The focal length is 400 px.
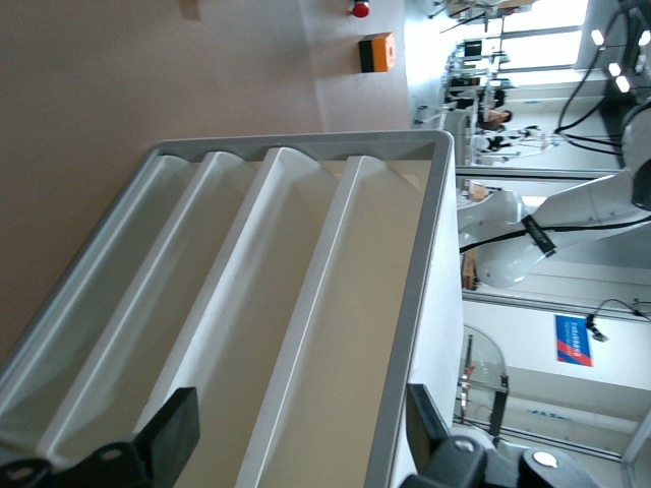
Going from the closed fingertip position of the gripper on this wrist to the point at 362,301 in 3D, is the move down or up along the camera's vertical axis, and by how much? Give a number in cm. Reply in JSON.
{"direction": "up", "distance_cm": 2.8}

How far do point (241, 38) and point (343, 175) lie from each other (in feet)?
1.08

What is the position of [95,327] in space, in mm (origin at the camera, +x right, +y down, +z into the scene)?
(-187, 63, 313)

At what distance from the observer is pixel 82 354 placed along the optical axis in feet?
1.00

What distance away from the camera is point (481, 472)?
0.10m

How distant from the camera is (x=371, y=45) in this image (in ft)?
2.83

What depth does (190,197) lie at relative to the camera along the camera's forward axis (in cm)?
32.4

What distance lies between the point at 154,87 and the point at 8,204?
0.18 metres

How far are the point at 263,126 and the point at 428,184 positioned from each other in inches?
14.92

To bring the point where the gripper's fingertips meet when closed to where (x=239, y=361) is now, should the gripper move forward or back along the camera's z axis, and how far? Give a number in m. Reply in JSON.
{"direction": "forward", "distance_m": 0.095}

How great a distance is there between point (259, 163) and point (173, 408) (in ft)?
0.82

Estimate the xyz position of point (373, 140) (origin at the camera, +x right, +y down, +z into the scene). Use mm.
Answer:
(34, -80, 293)

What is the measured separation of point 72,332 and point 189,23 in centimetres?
33.5

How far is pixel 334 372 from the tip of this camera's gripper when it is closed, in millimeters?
67

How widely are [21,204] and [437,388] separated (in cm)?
33.4

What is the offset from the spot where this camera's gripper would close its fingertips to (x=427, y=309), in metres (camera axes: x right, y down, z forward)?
(0.066, -0.028, 0.058)

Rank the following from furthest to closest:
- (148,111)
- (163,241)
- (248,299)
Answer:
(148,111), (163,241), (248,299)

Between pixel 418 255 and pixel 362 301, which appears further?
pixel 362 301

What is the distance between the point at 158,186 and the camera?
0.36 metres

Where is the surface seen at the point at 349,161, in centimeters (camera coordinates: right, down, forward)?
(1.6, -6.6, 30.0)

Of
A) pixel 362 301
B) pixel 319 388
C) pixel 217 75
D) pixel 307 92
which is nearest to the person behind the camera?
pixel 319 388

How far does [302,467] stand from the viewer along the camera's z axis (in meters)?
0.20

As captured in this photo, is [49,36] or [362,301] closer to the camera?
[362,301]

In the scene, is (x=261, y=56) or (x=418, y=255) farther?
(x=261, y=56)

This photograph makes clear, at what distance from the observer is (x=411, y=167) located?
29.6cm

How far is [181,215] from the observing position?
12.42 inches

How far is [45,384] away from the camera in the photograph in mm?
288
